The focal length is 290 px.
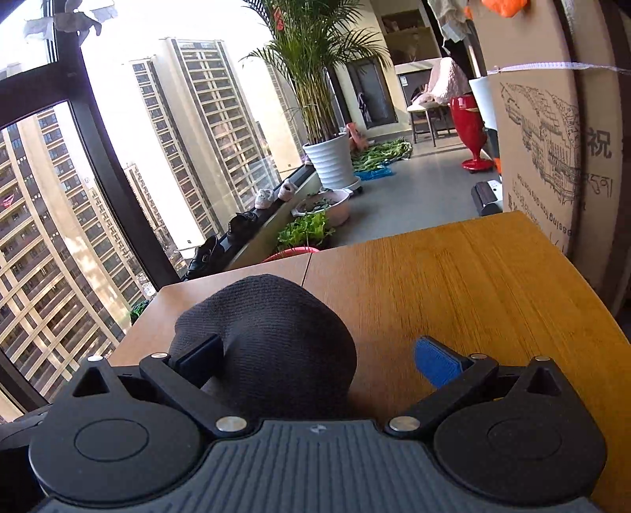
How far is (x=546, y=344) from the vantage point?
0.487 ft

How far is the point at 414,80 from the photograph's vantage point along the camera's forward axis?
9.508 feet

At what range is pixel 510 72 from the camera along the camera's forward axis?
0.396 meters

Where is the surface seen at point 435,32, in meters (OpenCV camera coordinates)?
(1.460, -2.910, 2.547)

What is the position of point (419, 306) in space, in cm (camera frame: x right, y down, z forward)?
(8.2, 3.1, 22.6)

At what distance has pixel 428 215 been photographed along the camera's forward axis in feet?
4.756

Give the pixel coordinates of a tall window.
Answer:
[98,177]

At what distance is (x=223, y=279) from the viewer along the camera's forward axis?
0.385 metres

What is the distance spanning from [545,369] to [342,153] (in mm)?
1942

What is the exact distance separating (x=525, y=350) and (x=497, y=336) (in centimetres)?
2.4

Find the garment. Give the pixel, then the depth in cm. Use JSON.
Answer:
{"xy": [272, 323], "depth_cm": 13.0}

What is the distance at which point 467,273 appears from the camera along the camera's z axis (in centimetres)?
23.8

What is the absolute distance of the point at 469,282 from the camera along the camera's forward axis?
22.8 cm

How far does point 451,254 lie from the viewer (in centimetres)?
26.8

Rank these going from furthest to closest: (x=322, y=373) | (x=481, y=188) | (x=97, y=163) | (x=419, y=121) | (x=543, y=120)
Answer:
(x=419, y=121)
(x=481, y=188)
(x=97, y=163)
(x=543, y=120)
(x=322, y=373)

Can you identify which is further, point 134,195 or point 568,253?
point 134,195

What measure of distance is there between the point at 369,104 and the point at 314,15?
212.8cm

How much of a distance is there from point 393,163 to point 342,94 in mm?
1571
